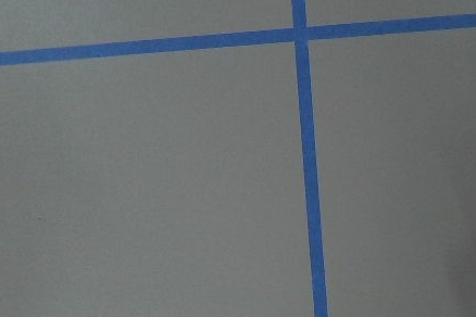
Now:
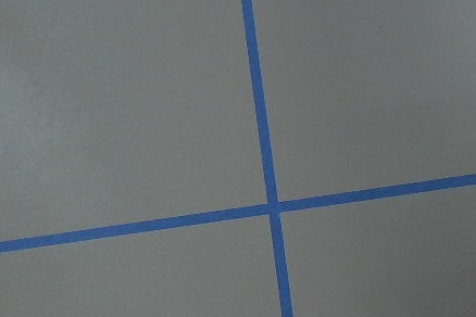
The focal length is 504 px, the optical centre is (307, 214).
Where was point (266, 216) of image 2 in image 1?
[292, 44]
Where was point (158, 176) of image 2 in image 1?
out of view
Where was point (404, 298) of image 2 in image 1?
[451, 154]
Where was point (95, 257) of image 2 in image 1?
[80, 81]
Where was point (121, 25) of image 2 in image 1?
out of view
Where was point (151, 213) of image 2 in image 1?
[149, 30]
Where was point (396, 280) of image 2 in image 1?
[442, 133]
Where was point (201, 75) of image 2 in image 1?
out of view
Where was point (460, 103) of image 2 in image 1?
out of view
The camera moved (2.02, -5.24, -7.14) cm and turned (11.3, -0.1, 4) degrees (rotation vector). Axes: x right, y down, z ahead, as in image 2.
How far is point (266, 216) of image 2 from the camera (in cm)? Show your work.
Same point in image 1: (292, 44)
Lens distortion: small
With the camera's turn undone = (292, 44) rotated by (-11.3, 0.1, -4) degrees = (286, 150)
Parallax in y = 150 - 216 = -66 px
Pixels from centre = 150 - 214 = -64 px
Depth = (focal length * move down - pixels from centre * move ahead) / parallax = (504 * (-5.24) - (-64) * (-7.14)) / (-66) = (-2640.96 - 456.96) / (-66) = -3097.92 / (-66) = 46.9 cm
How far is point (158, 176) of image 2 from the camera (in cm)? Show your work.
Same point in image 1: out of view, so can't triangulate
Estimated depth ~ 47.5 cm
